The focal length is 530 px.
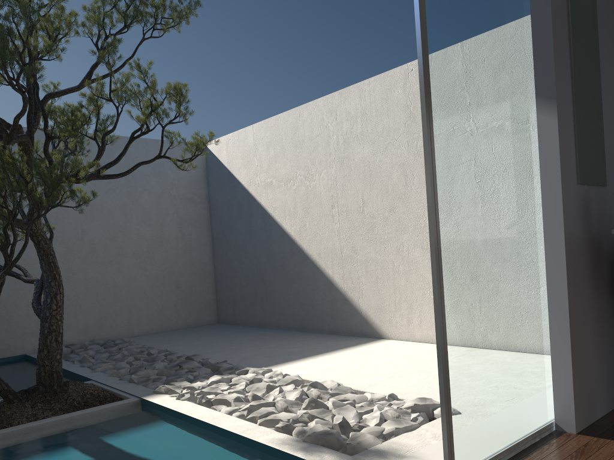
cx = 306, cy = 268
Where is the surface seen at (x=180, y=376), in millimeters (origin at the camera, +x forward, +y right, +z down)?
(4428, -1059, 903)

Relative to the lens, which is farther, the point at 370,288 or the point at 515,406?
the point at 370,288

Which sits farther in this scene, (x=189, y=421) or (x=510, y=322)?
(x=189, y=421)

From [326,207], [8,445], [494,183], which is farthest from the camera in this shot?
[326,207]

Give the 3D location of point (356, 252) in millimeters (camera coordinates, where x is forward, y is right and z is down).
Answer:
(5874, 548, -177)

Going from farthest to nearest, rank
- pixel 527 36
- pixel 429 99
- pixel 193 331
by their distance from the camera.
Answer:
pixel 193 331 > pixel 527 36 > pixel 429 99

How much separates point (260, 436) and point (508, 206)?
1.73 meters

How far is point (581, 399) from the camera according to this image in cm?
261

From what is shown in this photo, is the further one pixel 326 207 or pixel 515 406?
pixel 326 207

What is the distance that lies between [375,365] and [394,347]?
76cm

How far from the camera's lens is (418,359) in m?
4.51

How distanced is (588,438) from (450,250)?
4.00 ft

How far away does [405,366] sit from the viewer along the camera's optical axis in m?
4.30

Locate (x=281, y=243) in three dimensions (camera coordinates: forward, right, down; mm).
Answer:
(6859, -330, -323)

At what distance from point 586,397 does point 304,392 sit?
1713 millimetres

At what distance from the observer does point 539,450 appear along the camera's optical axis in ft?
7.88

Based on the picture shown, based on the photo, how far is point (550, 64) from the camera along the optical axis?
253 centimetres

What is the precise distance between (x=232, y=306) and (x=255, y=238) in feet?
3.87

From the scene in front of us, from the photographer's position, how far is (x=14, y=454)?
118 inches

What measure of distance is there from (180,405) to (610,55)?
11.1 feet

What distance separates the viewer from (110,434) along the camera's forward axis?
3237 millimetres

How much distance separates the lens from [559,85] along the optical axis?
2.54 meters

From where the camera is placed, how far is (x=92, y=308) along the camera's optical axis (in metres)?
6.93
